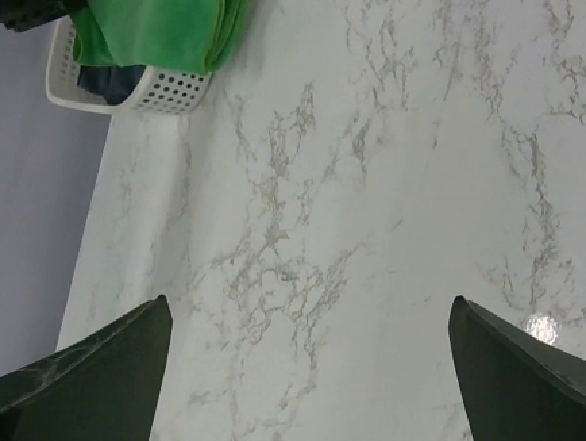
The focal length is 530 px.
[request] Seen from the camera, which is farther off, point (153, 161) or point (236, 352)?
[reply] Point (153, 161).
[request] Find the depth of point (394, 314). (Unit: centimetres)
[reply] 38.3 cm.
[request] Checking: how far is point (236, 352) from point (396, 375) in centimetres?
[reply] 18.5 cm.
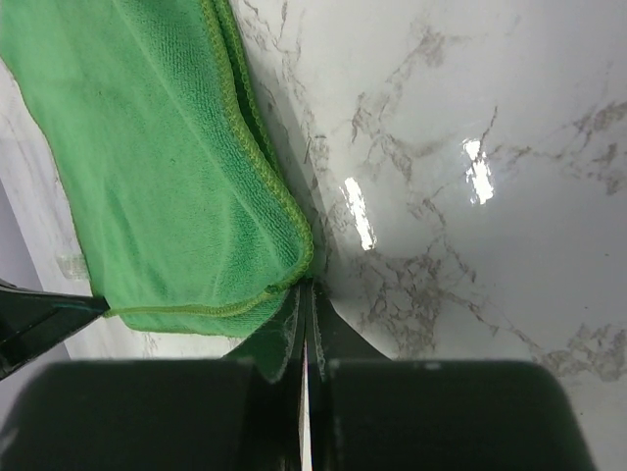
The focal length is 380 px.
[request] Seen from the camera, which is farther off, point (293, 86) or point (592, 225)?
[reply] Point (293, 86).
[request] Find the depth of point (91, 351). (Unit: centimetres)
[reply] 53.7 cm.
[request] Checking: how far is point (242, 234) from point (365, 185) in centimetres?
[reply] 6.1 cm.
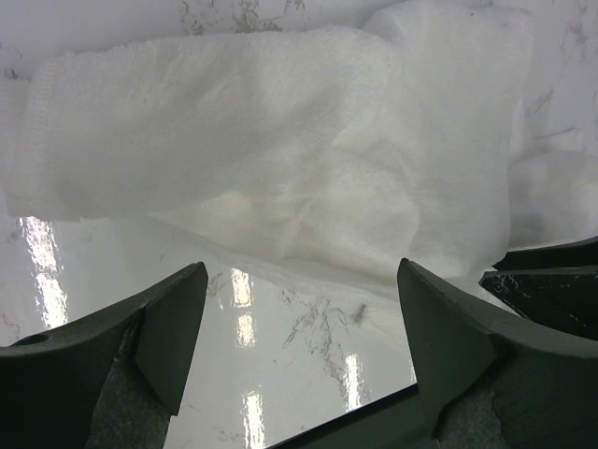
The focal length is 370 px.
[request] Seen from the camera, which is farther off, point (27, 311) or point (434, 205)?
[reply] Point (434, 205).
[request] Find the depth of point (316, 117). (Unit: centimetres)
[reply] 21.6 cm.
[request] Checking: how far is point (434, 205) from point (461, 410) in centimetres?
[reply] 24.8 cm.
